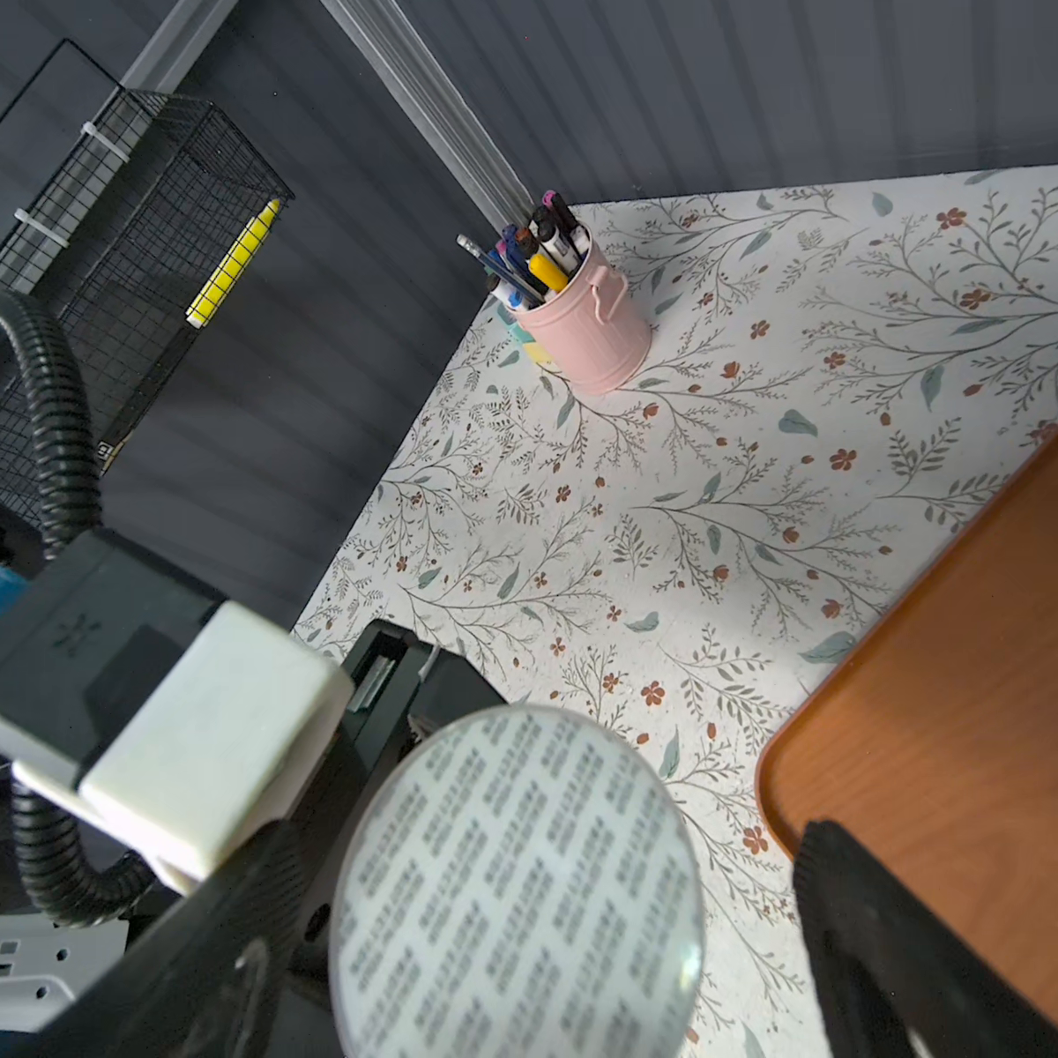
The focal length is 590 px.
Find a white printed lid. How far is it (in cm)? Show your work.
Pixel: (520, 912)
Edges: (339, 882), (698, 882)
Size in the image = 698 − 339 = 359 px
Physical size ≈ 5.3 cm
Depth = focal length × physical size / size in the image = 590 × 5.3 / 359 = 8.7 cm
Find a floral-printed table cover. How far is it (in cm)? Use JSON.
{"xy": [649, 545], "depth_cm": 47.2}
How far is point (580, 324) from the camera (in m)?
0.51
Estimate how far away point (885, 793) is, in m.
0.32
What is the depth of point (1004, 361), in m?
0.38
